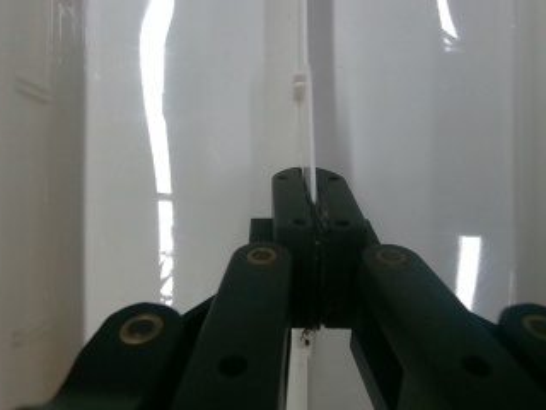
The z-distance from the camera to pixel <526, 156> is 17.8 cm.
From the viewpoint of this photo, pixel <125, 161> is 19.0 cm away.
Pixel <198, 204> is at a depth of 18.8 cm.
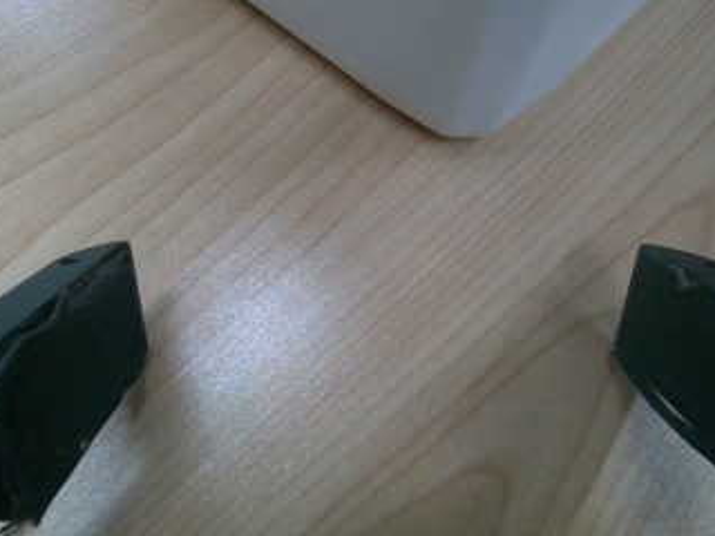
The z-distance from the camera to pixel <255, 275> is 10.7 cm.
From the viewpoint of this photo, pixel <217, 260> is 10.8 cm away.
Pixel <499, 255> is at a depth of 11.1 cm.
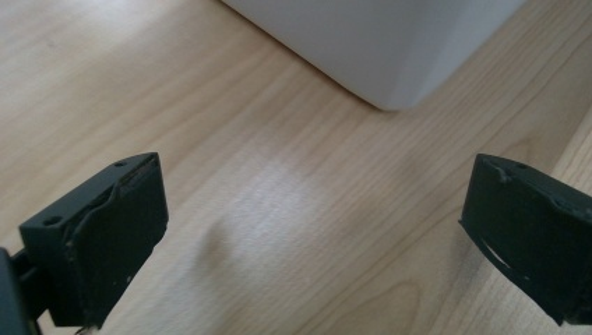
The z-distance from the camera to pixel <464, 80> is 14.9 cm.
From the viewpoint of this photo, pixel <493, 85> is 14.7 cm away.
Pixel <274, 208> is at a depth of 12.6 cm.
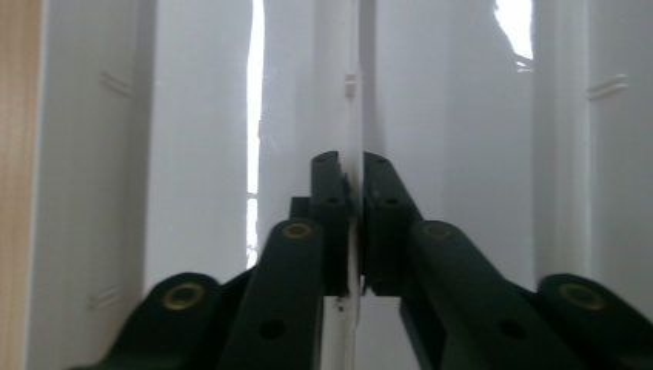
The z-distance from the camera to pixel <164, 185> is 20.1 cm.
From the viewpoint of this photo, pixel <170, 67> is 20.3 cm away.
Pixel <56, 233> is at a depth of 15.2 cm.
